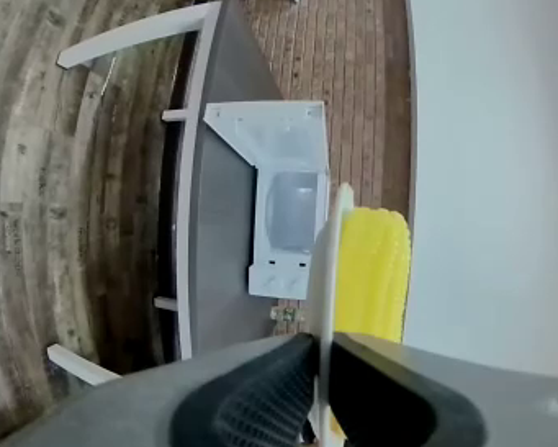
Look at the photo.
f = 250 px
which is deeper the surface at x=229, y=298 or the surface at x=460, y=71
surface at x=460, y=71

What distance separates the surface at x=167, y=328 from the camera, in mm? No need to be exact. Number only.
1485

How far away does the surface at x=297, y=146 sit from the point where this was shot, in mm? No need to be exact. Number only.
607

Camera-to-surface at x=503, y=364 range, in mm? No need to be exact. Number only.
949

